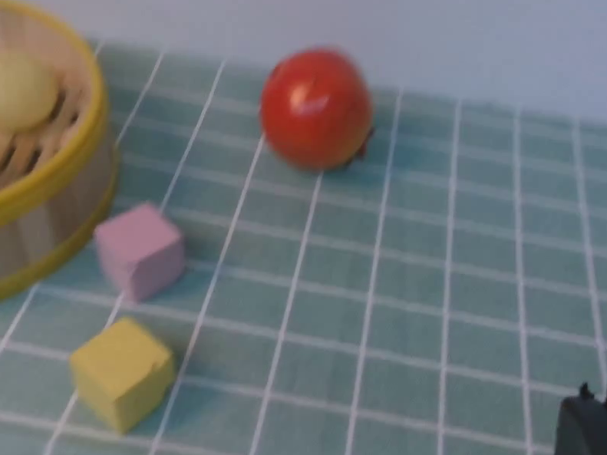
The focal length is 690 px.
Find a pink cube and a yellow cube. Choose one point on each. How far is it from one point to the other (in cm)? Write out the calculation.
Pink cube: at (139, 239), depth: about 39.6 cm
Yellow cube: at (122, 362), depth: about 34.2 cm
Difference in the image plane: about 6.4 cm
Depth difference = 39.6 - 34.2 = 5.4 cm
Total distance = sqrt(difference in the image plane^2 + depth difference^2) = sqrt(6.4^2 + 5.4^2) = 8.4 cm
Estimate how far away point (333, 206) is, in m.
0.485
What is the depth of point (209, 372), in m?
0.386
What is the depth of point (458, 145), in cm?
54.3
